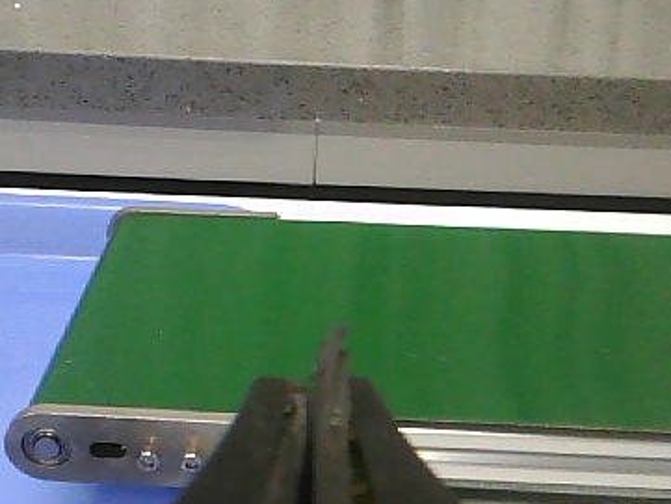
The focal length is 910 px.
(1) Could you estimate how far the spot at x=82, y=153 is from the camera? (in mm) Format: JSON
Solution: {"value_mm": 605}
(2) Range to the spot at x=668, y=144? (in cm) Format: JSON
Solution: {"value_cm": 61}
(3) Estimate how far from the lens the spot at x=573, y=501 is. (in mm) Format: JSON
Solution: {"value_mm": 362}
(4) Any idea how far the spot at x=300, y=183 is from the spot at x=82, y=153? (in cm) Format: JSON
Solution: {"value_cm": 15}
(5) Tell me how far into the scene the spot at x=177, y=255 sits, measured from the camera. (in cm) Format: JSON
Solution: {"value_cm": 40}
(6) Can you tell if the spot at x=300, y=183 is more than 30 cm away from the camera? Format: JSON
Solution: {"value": true}
